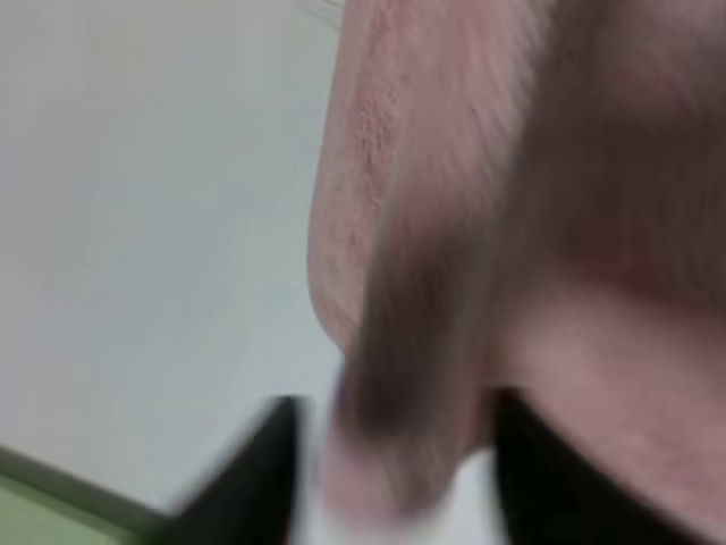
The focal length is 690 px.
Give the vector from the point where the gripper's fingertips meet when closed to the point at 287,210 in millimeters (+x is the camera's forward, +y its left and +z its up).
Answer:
(104, 30, 52)

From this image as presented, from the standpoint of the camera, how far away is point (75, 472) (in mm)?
286

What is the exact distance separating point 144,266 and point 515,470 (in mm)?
176

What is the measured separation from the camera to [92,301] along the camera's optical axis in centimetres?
26.6

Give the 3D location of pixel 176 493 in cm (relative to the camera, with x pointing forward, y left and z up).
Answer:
(9.1, 2.5, -2.8)

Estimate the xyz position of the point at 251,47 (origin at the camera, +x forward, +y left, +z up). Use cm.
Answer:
(22.1, 3.8, 7.4)

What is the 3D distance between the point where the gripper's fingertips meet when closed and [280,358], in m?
0.12

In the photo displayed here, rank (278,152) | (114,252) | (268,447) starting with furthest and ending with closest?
(114,252) > (278,152) > (268,447)

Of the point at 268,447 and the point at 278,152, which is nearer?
the point at 268,447

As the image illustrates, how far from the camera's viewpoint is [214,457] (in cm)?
9.9

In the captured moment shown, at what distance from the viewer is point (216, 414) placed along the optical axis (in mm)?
254

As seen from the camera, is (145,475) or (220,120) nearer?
(220,120)

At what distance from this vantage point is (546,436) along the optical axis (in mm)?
104

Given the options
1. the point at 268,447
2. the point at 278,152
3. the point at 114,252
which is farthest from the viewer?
the point at 114,252

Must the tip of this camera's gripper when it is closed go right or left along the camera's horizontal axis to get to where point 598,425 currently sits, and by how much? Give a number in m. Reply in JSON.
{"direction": "right", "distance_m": 0.049}

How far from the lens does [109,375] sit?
0.27 meters

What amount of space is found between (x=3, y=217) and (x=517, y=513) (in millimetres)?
240

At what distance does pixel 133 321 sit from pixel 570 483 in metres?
0.20

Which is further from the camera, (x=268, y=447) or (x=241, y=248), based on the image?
(x=241, y=248)

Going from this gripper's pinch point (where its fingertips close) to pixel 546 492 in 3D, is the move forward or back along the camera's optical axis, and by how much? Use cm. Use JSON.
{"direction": "back", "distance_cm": 2.1}

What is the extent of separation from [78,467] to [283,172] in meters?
0.16

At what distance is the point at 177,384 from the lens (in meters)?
0.26

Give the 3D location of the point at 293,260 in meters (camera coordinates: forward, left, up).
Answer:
(0.230, 0.025, 0.006)

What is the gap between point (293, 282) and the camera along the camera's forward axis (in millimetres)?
231

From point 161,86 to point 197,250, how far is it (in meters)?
0.06

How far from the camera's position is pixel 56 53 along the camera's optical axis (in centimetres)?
25.2

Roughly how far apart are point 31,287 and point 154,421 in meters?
0.07
